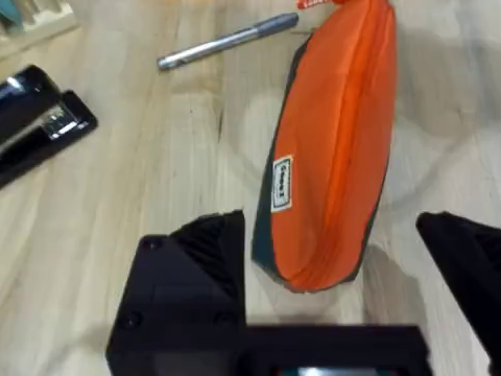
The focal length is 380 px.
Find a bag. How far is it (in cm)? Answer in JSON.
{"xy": [333, 157], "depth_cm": 21.2}
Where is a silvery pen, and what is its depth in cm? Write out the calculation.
Position in the image: (227, 42)
Edges: (157, 65), (298, 16)
Apparent span = √((298 − 157)² + (65 − 16)²) = 149 px
True span ≈ 14.2 cm
Distance from the camera = focal length × true span / apparent span = 380 × 14.2 / 149 = 36.2 cm
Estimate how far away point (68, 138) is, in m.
0.308
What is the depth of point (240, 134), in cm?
32.2
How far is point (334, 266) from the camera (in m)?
0.233
